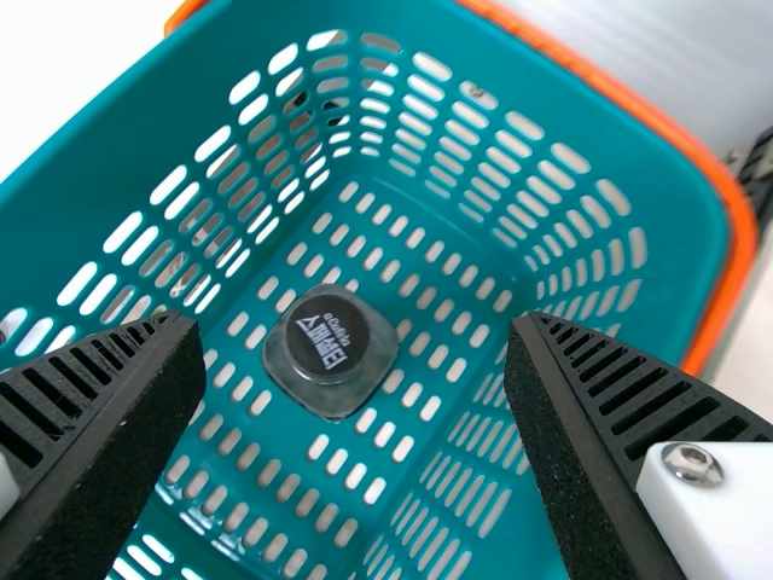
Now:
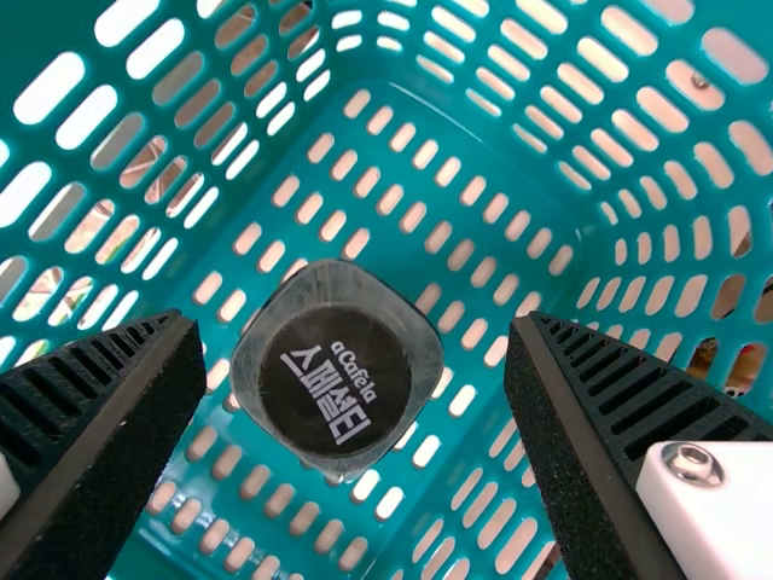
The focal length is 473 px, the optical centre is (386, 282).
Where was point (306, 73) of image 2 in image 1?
[312, 172]
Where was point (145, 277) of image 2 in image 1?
[196, 311]
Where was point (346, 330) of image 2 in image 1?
[334, 308]
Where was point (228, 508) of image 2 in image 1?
[248, 494]
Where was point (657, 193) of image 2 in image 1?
[558, 245]
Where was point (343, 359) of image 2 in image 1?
[331, 322]
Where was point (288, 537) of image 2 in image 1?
[294, 518]
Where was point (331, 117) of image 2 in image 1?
[329, 202]
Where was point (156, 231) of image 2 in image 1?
[207, 277]
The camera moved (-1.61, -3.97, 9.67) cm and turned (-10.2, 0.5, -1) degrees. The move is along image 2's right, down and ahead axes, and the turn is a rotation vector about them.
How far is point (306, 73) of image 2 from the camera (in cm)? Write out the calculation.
Match in image 1: (312, 172)
Lens distortion: small
Without the rotation = (312, 172) rotated by (10.2, -0.5, 1) degrees = (306, 77)
Disparity in y = 77 − 73 = 4 px, too small to triangulate
Estimated depth ≈ 25.5 cm
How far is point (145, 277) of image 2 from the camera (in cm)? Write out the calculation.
Match in image 1: (196, 311)
Lens distortion: small
Without the rotation = (196, 311) rotated by (10.2, -0.5, 1) degrees = (190, 223)
Disparity in y = 223 − 277 = -54 px
Pixels from centre = 223 − 282 = -59 px
Depth = (focal length × move down − pixels from centre × move ahead) / disparity = (473 × (-3.97) − (-59) × 9.67) / (-54) = (-1877.81 − (-570.53)) / (-54) = -1307.28 / (-54) = 24.2 cm
